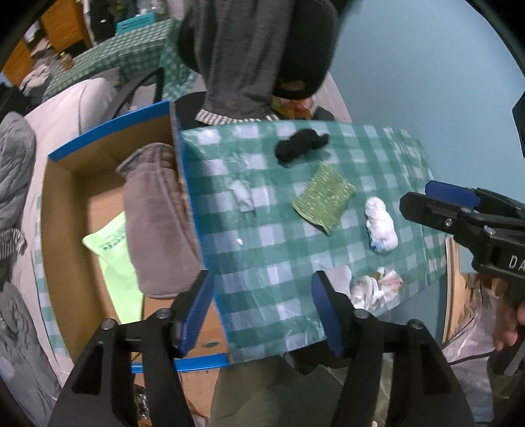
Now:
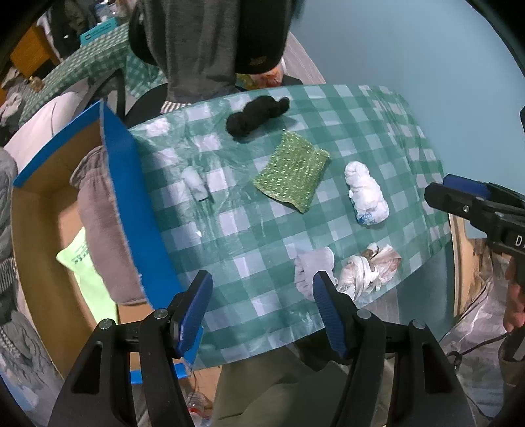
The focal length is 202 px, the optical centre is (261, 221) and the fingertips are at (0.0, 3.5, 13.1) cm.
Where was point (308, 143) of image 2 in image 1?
[339, 176]
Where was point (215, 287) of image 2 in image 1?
[245, 290]
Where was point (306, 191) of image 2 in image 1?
[334, 217]
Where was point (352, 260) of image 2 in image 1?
[364, 279]
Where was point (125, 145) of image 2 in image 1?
[184, 148]
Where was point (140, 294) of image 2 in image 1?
[177, 289]
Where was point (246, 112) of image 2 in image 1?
[293, 142]
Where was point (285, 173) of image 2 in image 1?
[319, 200]
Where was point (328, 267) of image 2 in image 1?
[345, 282]
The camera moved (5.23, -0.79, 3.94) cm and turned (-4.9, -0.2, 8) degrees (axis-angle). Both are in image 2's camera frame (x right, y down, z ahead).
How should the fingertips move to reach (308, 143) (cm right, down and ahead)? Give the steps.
In image 1: (339, 176)
Lens distortion: too large to triangulate
Estimated depth ≈ 27.6 cm
Right of the camera ≈ 7.0 cm
Down from the camera ≈ -11.5 cm
From the fingertips = (right, down, depth) - fingertips = (7.0, -11.5, 27.6) - (0.0, 3.5, 13.1) = (7.0, -15.0, 14.5) cm
If I closed now, would that point be between the fingertips? no
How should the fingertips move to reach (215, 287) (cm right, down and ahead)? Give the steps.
In image 1: (245, 290)
Lens distortion: too large to triangulate
Estimated depth ≈ 24.6 cm
Right of the camera ≈ -6.0 cm
Down from the camera ≈ 8.5 cm
From the fingertips = (right, down, depth) - fingertips = (-6.0, 8.5, 24.6) - (0.0, 3.5, 13.1) = (-6.0, 5.0, 11.5) cm
If I closed now, would that point be between the fingertips? no
